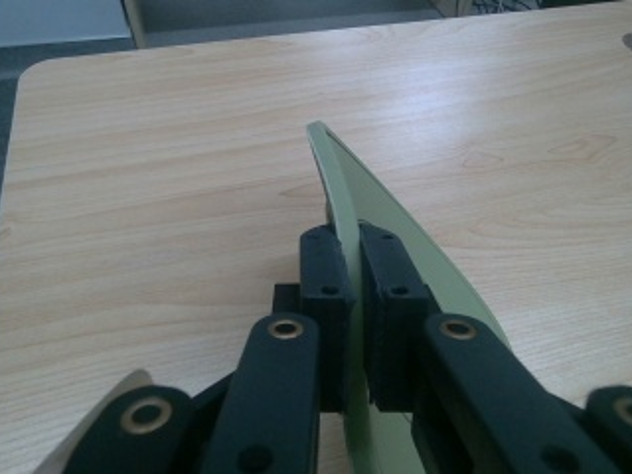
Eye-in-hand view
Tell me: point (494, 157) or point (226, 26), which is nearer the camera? Point (494, 157)
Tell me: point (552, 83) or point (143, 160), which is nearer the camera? Point (143, 160)
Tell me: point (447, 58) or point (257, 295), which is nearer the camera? Point (257, 295)
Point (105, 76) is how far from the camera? About 32.2 cm
